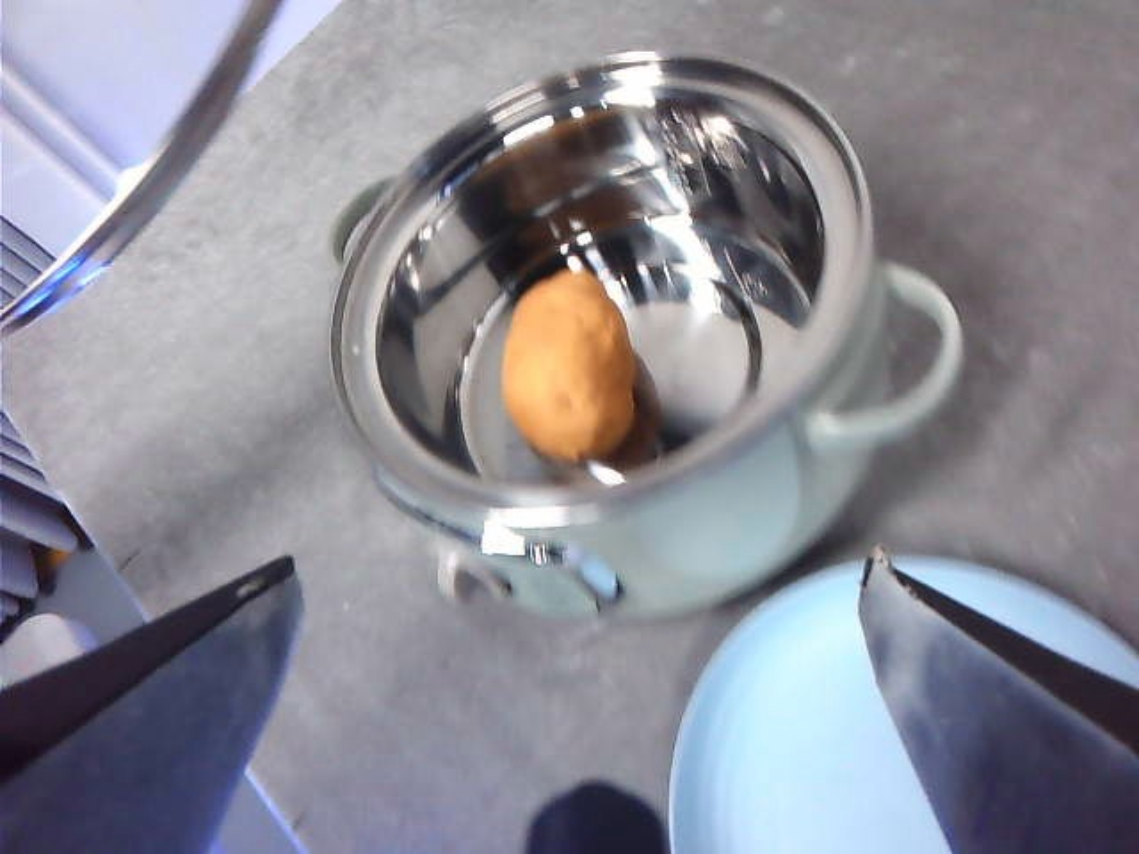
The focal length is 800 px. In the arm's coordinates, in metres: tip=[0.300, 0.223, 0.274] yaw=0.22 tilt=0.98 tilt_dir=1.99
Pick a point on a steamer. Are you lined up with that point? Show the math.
Steamer: pixel (712, 481)
Spot straight below the gripper: (742, 808)
Gap right in the image ≈ 0.011 m (as if seen from straight overhead; perspective puts the point's pixel left of the landing spot)
Gap up in the image ≈ 0.088 m
Image right, in the arm's axes = (cos(yaw), sin(yaw)) = (cos(0.22), sin(0.22)) = (0.976, 0.218)
Image up, in the arm's axes = (-sin(yaw), cos(yaw)) = (-0.218, 0.976)
Move = gap right × image right + gap up × image up = 0.011 × (0.976, 0.218) + 0.088 × (-0.218, 0.976) = (-0.008, 0.088) m
New position = tip + move = (0.300, 0.223) + (-0.008, 0.088) = (0.292, 0.311) m
Length of the move = √((-0.008)² + 0.088²) = 0.088 m
Lined up (within 0.02 m)? 0.088 ≥ 0.02, so no
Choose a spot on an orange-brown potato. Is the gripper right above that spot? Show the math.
Orange-brown potato: pixel (570, 363)
Spot straight below the gripper: (742, 808)
Gap right in the image ≈ -0.050 m
Gap up in the image ≈ 0.168 m
Image right, in the arm's axes = (cos(yaw), sin(yaw)) = (cos(0.22), sin(0.22)) = (0.976, 0.218)
Image up, in the arm's axes = (-sin(yaw), cos(yaw)) = (-0.218, 0.976)
Move = gap right × image right + gap up × image up = -0.050 × (0.976, 0.218) + 0.168 × (-0.218, 0.976) = (-0.085, 0.153) m
New position = tip + move = (0.300, 0.223) + (-0.085, 0.153) = (0.215, 0.376) m
Length of the move = √((-0.085)² + 0.153²) = 0.175 m
Lined up (within 0.02 m)? 0.175 ≥ 0.02, so no
